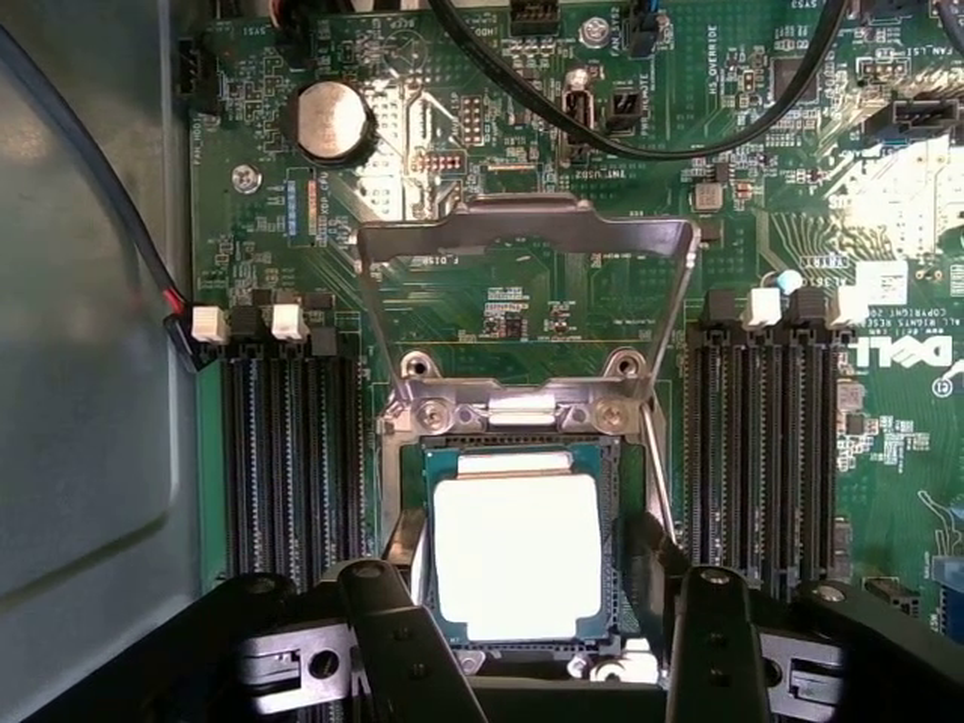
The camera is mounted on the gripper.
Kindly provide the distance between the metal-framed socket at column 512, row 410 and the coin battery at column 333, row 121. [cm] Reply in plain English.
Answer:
Straight-line distance, the metal-framed socket at column 512, row 410 to the coin battery at column 333, row 121: 9.0 cm.
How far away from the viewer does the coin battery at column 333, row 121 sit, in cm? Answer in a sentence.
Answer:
The camera sees the coin battery at column 333, row 121 at a depth of 15.7 cm.
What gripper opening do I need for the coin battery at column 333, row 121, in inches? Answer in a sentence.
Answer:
A gripper closing on the coin battery at column 333, row 121 needs an opening of about 0.8 in.
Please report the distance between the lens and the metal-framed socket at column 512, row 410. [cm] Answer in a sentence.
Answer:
The estimated depth of the metal-framed socket at column 512, row 410 from the camera is 15.4 cm.
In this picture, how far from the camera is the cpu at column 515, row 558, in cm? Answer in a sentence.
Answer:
Seen from the camera, the cpu at column 515, row 558 lies at a depth of 15.1 cm.
